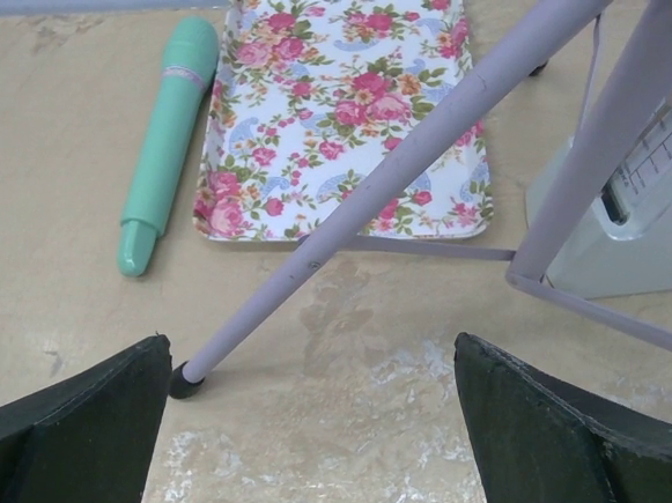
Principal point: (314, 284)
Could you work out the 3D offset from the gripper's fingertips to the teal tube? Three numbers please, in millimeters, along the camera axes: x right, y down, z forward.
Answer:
[-99, -216, 259]
